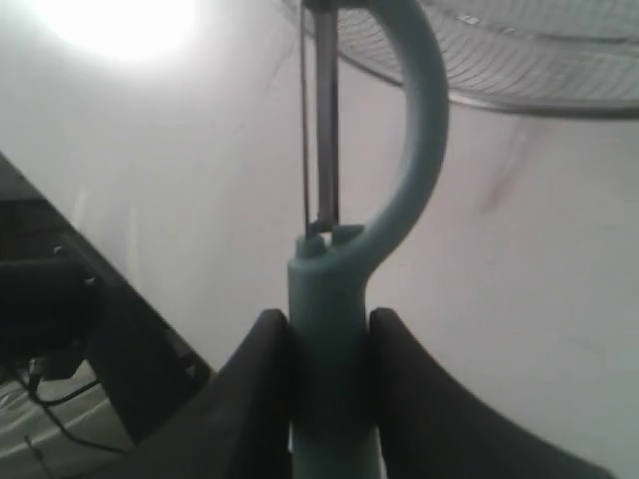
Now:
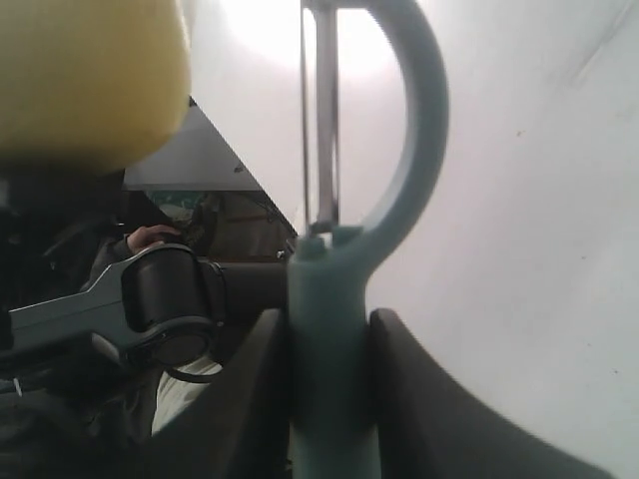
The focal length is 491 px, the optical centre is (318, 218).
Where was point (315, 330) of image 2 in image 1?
moved
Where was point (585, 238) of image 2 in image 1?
[293, 194]
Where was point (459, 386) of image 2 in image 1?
on the gripper
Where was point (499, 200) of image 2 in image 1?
[239, 171]
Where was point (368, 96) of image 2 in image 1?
[133, 85]
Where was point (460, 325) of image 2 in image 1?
[219, 278]
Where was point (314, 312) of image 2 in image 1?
moved
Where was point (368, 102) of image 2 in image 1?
[133, 90]
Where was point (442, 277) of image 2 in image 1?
[204, 241]
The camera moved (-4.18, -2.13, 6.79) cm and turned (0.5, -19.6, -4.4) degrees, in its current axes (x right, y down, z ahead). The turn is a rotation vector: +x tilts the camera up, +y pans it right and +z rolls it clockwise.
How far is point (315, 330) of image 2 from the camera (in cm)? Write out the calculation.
In image 1: it moved, so can't triangulate
Depth by eye: about 9.9 cm
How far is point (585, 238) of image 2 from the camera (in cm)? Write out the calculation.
In image 1: (293, 194)
Lens distortion: small
With the camera's turn undone = (293, 194) rotated by (-0.5, 19.6, 4.4) degrees = (467, 202)
Shift in x = 467 - 585 = -118 px
Pixels from centre = 467 - 318 = 149 px
Depth = (focal length * move right - pixels from centre * move ahead) / shift = (491 * (-4.18) - 149 * 6.79) / (-118) = (-2052.38 - 1011.71) / (-118) = -3064.09 / (-118) = 26.0 cm
